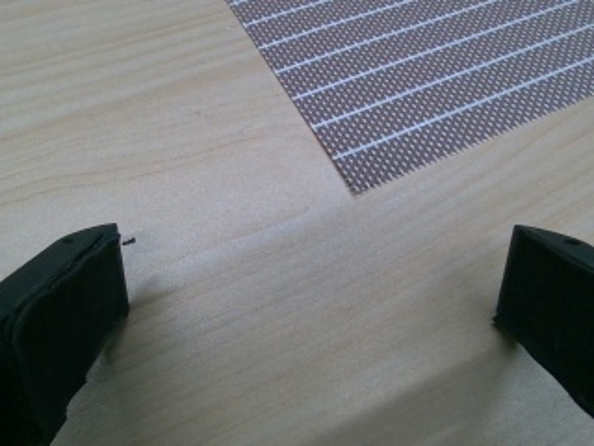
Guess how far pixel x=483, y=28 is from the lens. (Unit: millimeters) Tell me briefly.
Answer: The distance from the camera to pixel x=483, y=28 is 144 mm.
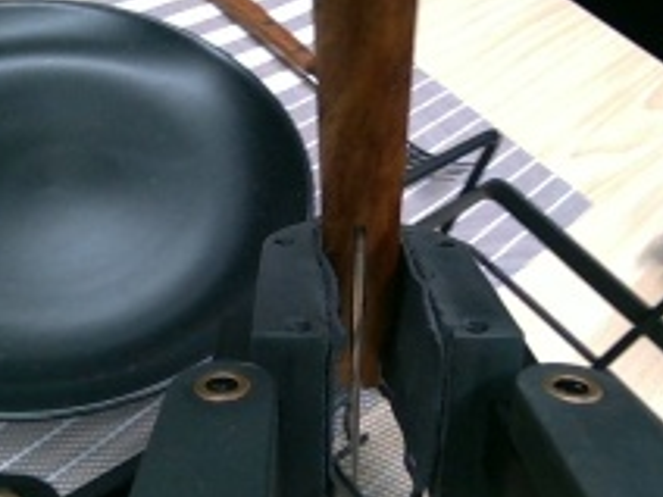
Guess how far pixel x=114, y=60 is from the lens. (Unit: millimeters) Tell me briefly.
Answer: The distance from the camera to pixel x=114, y=60 is 318 mm.
